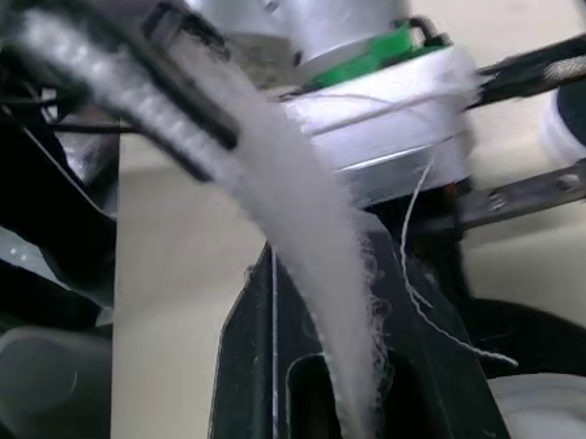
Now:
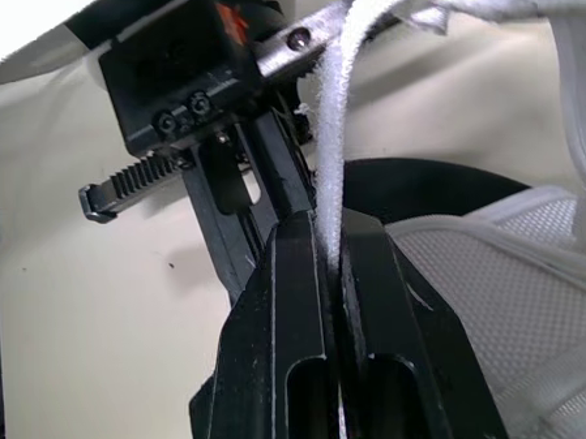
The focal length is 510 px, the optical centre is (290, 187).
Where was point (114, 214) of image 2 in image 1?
hidden
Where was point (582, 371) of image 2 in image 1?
out of view
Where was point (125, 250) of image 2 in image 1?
hidden
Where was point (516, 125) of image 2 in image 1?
out of view
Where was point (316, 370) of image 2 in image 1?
on the gripper
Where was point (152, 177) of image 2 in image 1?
hidden
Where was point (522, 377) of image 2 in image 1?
out of view
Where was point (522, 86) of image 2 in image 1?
out of view
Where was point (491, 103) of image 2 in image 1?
out of view
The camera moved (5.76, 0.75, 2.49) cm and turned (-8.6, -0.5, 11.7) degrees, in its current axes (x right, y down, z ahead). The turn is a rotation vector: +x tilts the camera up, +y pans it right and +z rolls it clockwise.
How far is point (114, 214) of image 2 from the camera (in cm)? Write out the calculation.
Same point in image 1: hidden, so can't triangulate
Depth by eye ≈ 18.5 cm
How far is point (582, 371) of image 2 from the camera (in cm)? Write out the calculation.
Same point in image 1: out of view, so can't triangulate
Depth by eye ≈ 10.4 cm
